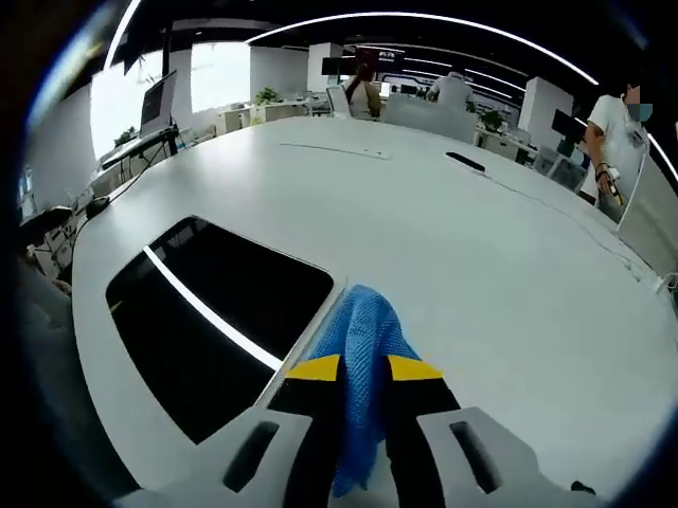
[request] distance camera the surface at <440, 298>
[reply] 16.4 cm
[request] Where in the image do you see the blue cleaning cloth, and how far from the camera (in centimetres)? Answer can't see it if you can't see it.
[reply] <362, 328>, 11.3 cm
